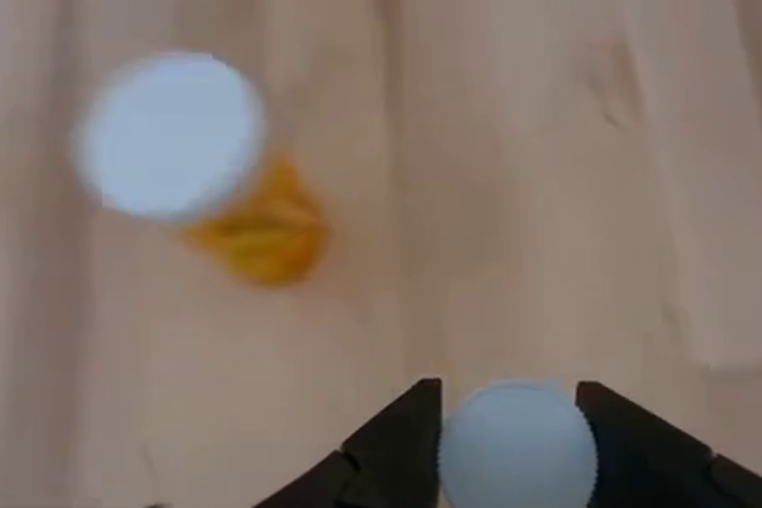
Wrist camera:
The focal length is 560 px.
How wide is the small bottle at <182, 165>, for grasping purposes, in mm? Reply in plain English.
38 millimeters
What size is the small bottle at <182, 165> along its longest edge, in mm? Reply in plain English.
Somewhere around 71 millimeters.
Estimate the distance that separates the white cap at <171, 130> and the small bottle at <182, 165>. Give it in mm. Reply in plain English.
Somewhere around 10 millimeters.
